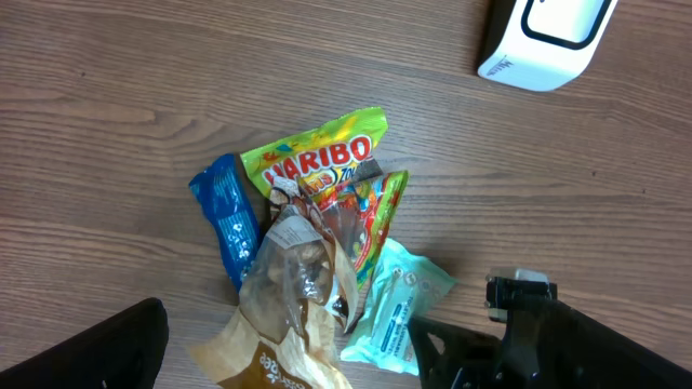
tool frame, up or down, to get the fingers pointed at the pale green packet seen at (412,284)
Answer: In the gripper frame, the vertical direction toward the pale green packet seen at (412,284) is down.
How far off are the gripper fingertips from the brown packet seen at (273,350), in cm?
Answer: Measured from the fingertips, the brown packet seen at (273,350) is 21.1 cm away.
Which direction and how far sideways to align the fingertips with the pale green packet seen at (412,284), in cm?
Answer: The lateral offset of the pale green packet seen at (412,284) from the gripper fingertips is 6.6 cm right.
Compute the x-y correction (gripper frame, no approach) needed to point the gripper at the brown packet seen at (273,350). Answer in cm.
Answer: To center the brown packet seen at (273,350) on the tool axis, the gripper moves 5.9 cm left and 16.0 cm down.
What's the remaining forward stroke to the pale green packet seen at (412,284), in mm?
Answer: Only counting the approach direction, the pale green packet seen at (412,284) is forward of the fingertip plane by 211 mm.
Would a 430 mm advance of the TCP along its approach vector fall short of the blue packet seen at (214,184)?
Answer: Nope.
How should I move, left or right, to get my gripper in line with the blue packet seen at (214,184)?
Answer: Relative to the end effector, the blue packet seen at (214,184) falls on the left.
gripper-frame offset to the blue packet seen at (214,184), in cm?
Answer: Measured from the fingertips in the gripper frame, the blue packet seen at (214,184) lies 11.6 cm left, 5.3 cm down and 20.8 cm forward.
